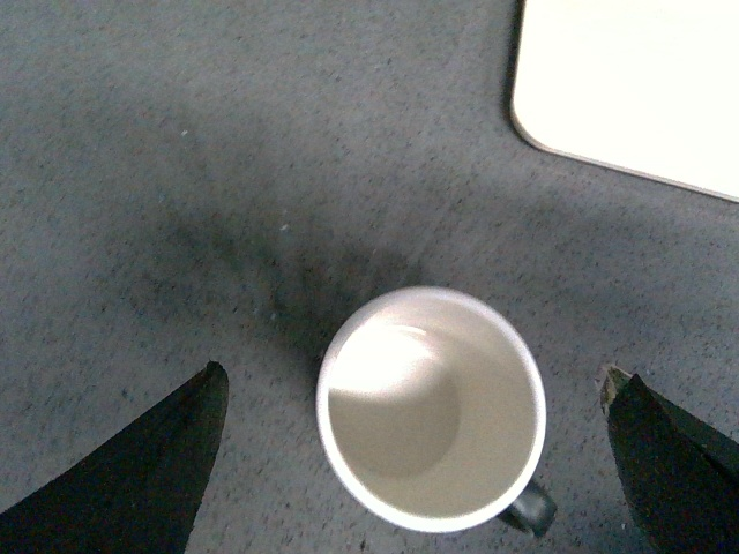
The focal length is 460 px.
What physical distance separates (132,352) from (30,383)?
0.049m

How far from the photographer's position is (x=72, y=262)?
0.836 ft

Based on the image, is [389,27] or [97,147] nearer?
[97,147]

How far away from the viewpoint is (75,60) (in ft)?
0.990

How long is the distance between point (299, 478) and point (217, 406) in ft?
0.520

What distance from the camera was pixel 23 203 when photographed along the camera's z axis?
0.262 meters

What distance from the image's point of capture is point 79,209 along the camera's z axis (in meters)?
0.265

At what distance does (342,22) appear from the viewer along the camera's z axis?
0.342 metres

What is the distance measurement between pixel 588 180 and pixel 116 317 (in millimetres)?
311

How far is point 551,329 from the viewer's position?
27.5cm

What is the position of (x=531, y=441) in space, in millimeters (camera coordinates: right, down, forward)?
(66, 64, 186)

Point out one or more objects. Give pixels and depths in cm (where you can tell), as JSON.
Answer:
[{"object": "handle", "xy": [535, 508]}, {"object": "mug", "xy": [431, 411], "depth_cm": 25.0}]

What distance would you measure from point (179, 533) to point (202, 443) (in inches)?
0.62

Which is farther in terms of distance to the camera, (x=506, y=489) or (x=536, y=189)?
(x=536, y=189)

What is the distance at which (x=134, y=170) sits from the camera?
0.912 ft

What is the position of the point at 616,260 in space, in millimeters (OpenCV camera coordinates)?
(160, -15, 296)

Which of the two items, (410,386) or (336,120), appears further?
(336,120)

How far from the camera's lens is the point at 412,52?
0.339 m
